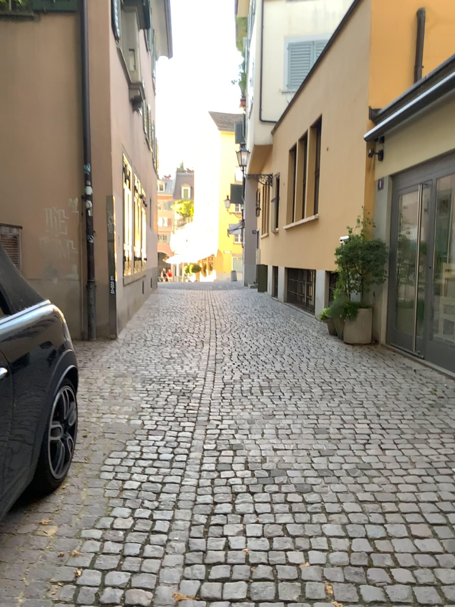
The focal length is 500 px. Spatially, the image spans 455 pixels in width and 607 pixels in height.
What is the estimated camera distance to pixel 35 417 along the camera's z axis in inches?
87.8

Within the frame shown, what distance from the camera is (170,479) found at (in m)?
2.92

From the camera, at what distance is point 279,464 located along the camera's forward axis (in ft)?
10.2

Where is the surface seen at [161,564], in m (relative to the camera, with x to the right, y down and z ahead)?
(-0.28, 1.13, 2.13)

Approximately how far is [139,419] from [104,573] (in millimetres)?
1902

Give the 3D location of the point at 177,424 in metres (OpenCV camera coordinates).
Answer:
(-0.37, 0.98, 3.87)

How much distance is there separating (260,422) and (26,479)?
83.5 inches

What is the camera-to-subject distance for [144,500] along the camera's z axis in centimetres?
266

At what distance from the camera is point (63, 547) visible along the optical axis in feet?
7.27

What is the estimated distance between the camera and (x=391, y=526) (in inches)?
93.3

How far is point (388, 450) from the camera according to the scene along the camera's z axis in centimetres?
327

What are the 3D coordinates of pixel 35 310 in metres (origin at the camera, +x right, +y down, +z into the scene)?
(-0.89, 0.06, 2.35)

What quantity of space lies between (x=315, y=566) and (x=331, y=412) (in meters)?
2.06

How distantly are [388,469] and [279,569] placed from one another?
115 cm

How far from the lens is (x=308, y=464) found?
3.08 metres

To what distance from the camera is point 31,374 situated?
222 centimetres
